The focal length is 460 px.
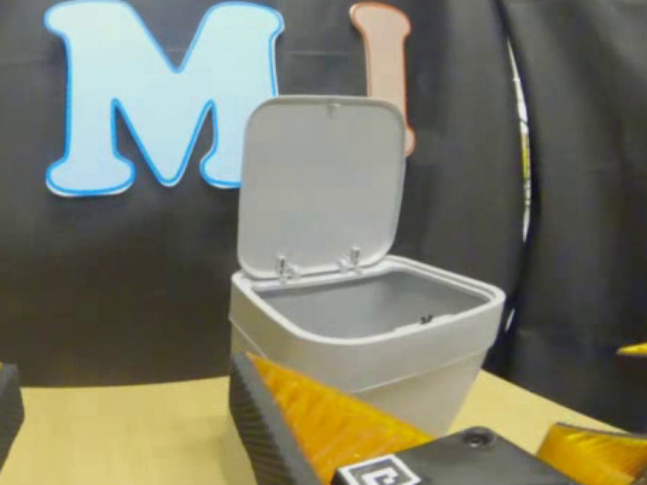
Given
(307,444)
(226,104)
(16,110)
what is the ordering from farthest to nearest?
(226,104), (16,110), (307,444)

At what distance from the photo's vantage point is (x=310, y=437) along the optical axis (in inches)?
4.24

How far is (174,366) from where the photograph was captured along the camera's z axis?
2.398 ft

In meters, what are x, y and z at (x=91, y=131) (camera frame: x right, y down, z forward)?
(-0.325, -0.179, 0.565)

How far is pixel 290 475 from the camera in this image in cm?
9.0

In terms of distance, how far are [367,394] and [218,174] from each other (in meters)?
0.463

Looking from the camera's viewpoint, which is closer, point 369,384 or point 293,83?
point 369,384

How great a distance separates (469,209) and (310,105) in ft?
1.956

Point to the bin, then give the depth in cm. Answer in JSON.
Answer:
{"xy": [366, 346], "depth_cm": 32.3}

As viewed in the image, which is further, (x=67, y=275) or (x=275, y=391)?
(x=67, y=275)

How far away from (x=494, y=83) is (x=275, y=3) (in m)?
0.551

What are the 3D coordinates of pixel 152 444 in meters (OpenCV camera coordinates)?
(-0.198, 0.327, 0.550)

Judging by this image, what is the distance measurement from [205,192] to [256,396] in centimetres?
59.3

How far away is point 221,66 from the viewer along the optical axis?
0.639m

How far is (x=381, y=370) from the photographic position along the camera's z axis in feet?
1.098

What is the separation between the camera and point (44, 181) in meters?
0.550

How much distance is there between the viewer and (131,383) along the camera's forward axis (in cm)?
70.1

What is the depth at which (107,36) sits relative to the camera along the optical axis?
544mm
